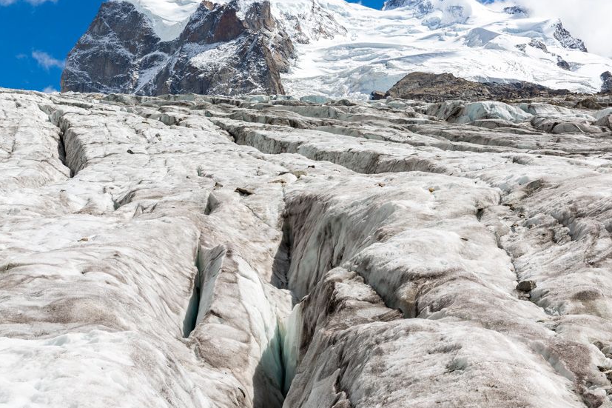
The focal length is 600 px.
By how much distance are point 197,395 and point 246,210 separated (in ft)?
53.8

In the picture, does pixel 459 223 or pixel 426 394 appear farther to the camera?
pixel 459 223

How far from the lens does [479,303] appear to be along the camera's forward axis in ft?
35.6

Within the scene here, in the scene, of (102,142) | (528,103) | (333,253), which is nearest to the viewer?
(333,253)

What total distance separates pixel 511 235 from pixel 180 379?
1063 centimetres

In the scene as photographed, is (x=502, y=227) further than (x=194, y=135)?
No

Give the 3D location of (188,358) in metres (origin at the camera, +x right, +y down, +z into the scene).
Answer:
(-2.42, 3.19, 12.34)

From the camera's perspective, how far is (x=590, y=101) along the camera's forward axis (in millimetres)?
73147

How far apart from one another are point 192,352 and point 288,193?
1641cm

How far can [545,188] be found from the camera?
19.3 m

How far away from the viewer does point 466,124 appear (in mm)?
62118

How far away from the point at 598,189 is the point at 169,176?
2584 cm

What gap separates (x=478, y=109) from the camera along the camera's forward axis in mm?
64685

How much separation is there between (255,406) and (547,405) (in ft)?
22.6

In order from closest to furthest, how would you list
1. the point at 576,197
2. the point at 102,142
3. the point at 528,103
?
the point at 576,197 → the point at 102,142 → the point at 528,103

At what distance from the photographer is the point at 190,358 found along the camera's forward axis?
40.8 feet

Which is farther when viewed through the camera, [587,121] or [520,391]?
[587,121]

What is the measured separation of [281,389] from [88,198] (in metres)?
20.8

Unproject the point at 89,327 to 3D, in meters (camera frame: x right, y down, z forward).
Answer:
(-3.69, 2.12, 10.37)

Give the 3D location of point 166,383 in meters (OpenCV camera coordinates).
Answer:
(-2.14, 2.77, 9.20)

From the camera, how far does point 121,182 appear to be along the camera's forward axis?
36.6 meters

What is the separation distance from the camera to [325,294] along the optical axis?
14.0m

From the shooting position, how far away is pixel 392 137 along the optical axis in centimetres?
5098
